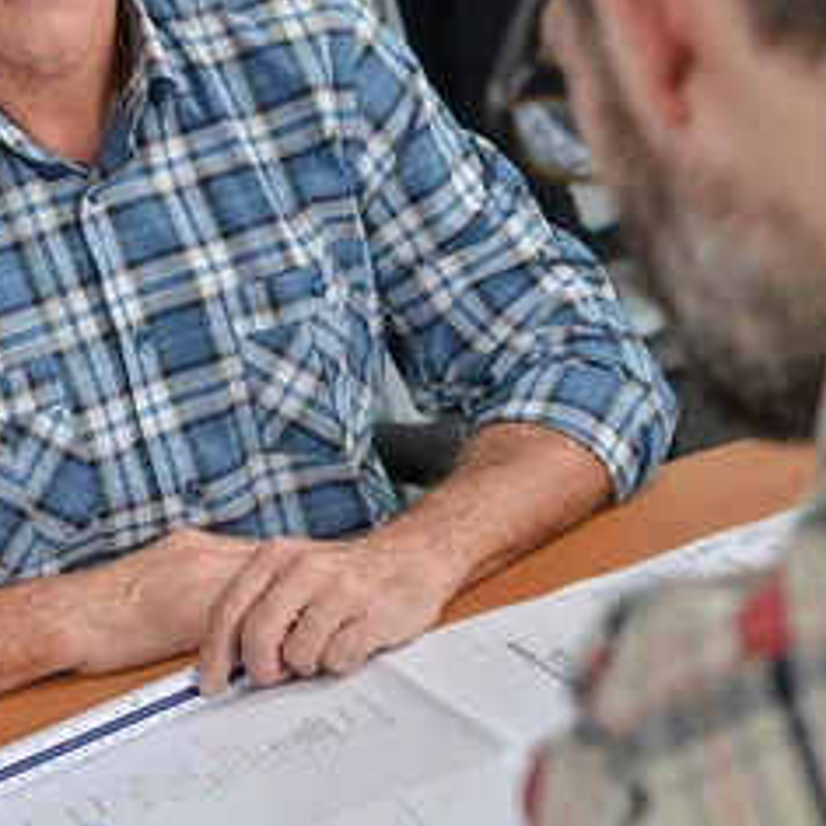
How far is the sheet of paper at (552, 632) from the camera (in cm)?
147.7
